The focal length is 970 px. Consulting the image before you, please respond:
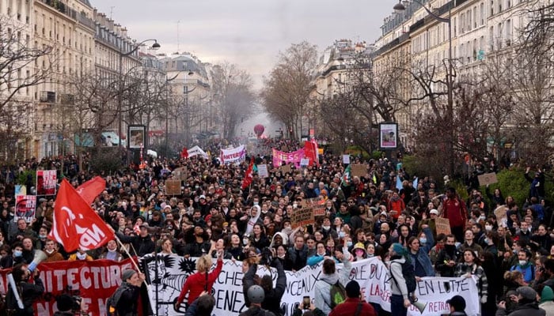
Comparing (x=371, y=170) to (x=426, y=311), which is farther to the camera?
(x=371, y=170)

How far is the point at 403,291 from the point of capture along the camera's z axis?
39.7 feet

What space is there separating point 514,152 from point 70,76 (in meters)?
40.9

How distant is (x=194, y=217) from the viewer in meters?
19.1

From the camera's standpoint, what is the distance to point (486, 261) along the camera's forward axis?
1284 cm

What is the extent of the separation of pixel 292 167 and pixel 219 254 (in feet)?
91.8

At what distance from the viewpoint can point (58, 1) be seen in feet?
243

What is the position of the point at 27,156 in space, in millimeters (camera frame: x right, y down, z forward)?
(-13816, -66, 53656)

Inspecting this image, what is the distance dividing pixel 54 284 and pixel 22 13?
176ft

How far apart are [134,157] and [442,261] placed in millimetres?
36880

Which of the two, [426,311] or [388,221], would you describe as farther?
[388,221]

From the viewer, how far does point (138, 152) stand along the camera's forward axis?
49.2 meters

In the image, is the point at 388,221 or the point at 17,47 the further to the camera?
the point at 17,47

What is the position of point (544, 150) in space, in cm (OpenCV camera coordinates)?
(651, -18, 2362)

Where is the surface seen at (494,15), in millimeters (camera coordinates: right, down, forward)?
(13791, -9069, 61562)

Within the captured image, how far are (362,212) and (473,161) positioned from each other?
18.1 metres

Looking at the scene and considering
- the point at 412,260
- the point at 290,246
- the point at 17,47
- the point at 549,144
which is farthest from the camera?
the point at 17,47

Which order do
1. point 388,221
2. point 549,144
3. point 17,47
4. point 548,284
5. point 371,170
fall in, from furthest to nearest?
1. point 17,47
2. point 371,170
3. point 549,144
4. point 388,221
5. point 548,284

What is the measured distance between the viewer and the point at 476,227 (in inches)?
637

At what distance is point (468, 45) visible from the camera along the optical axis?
6969 centimetres

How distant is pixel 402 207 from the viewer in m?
22.3

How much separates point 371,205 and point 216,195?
171 inches

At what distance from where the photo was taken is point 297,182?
3111 cm
